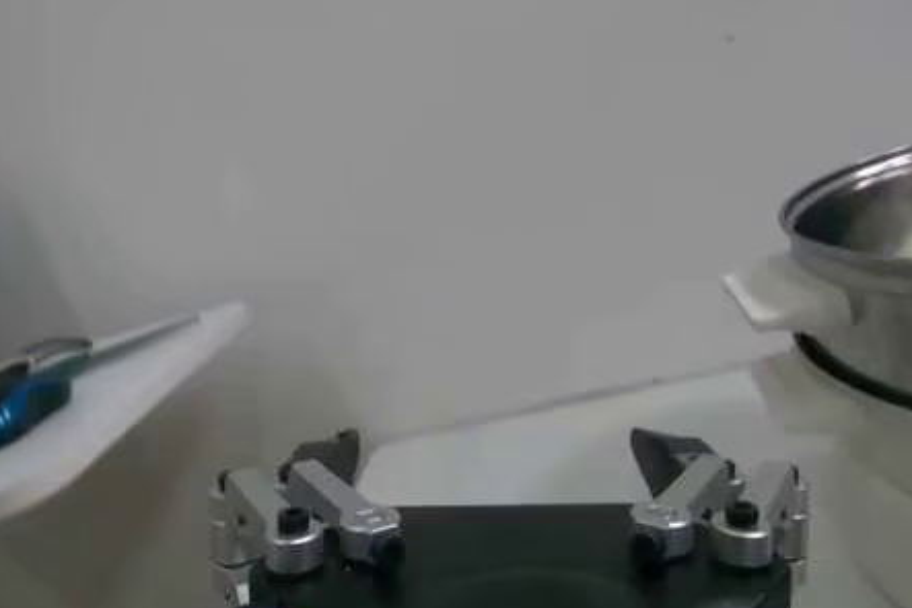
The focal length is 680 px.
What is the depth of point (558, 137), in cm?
65.8
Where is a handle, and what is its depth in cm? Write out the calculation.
Pixel: (787, 301)
Endpoints: (731, 292), (845, 292)
Size in the image = 845 - 731 = 114 px
Physical size ~ 6.0 cm
Depth = focal length * physical size / size in the image = 680 * 6.0 / 114 = 35.8 cm
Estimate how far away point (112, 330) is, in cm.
76.7
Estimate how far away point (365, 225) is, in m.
0.704
